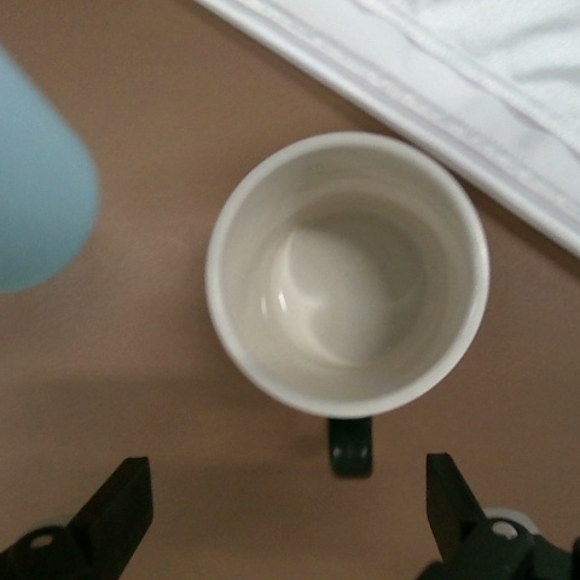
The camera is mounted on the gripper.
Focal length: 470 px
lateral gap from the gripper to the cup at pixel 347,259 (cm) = right: 2.4
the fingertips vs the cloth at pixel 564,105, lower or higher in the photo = lower
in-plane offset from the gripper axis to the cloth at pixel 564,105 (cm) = right: 13.8, then up: 14.7
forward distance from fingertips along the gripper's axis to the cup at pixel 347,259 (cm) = 7.6
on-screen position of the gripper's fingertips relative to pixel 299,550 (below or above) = above
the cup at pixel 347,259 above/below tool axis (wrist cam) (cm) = up: 6.8
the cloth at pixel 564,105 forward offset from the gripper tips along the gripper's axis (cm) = 9.4
